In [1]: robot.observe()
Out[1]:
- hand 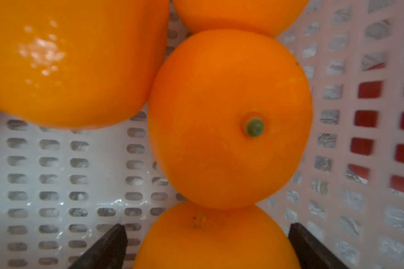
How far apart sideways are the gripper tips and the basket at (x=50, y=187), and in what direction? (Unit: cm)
left by 9.4
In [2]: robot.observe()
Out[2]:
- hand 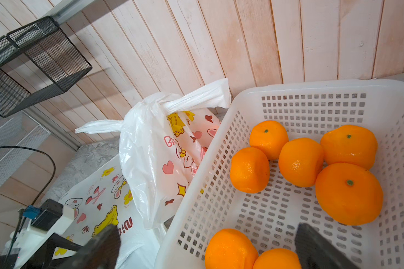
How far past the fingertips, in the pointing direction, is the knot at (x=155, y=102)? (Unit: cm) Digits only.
26.7
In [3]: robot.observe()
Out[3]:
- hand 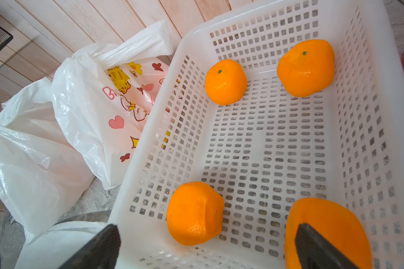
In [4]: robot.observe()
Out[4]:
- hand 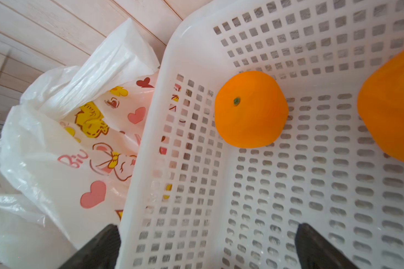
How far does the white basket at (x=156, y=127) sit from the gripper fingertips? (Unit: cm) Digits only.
11.2
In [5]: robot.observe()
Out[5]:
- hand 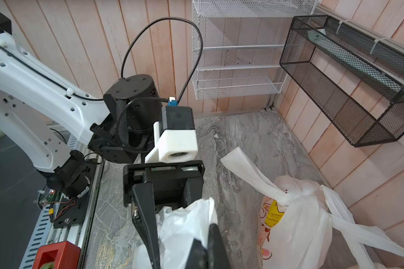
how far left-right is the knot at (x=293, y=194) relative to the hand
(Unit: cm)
right by 16.5
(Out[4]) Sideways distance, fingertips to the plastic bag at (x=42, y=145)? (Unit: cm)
left by 16.6
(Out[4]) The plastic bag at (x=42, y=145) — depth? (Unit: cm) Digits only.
18.1
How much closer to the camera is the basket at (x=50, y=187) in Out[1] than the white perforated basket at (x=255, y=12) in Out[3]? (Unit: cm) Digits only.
17.5
